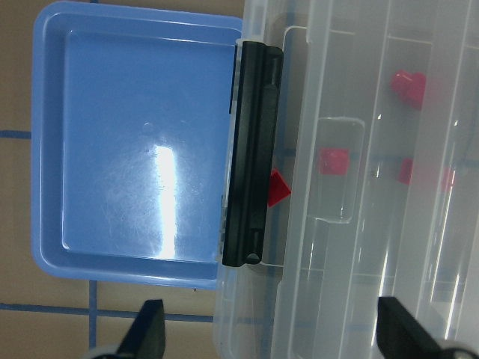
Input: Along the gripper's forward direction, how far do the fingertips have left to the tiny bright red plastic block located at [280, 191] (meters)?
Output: 0.236
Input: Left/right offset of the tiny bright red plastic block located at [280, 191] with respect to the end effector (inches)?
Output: right 1.2
